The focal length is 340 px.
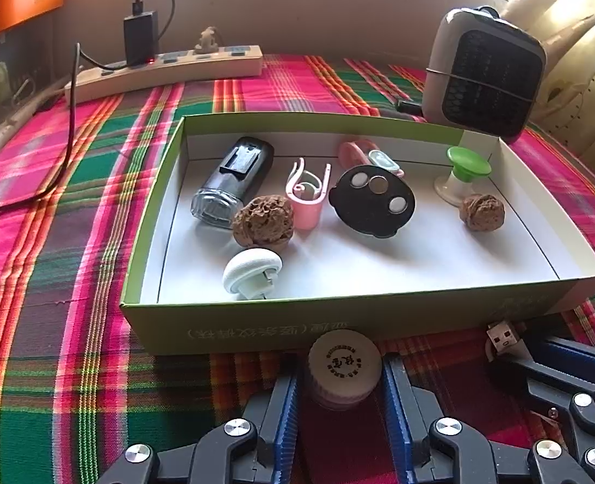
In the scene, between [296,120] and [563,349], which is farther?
[296,120]

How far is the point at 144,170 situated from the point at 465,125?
283mm

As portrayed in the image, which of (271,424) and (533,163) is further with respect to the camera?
(533,163)

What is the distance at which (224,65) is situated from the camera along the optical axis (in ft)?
1.16

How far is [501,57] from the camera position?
0.763ft

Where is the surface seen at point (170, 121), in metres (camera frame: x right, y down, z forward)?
(-0.115, -0.109, 0.271)

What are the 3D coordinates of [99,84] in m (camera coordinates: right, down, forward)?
(-0.244, -0.195, 0.323)

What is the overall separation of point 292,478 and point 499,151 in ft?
0.86

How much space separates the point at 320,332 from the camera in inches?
4.82

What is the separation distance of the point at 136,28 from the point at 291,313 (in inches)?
15.52

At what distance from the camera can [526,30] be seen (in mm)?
418

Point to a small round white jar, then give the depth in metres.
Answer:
[344, 368], 0.109 metres

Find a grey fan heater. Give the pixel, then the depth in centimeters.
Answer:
(484, 79), 25.0 centimeters

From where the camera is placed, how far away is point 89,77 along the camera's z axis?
32.4cm

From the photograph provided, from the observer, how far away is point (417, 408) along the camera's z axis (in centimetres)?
7.9

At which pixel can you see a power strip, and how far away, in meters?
(166,68), 0.337 meters

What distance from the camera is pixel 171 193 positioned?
177 mm

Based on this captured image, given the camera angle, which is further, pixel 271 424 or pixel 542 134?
pixel 542 134

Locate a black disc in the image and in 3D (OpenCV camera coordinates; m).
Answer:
[371,202], at (0.039, -0.021, 0.175)

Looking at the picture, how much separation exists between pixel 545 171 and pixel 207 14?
1.753ft

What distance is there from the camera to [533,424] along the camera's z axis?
107mm
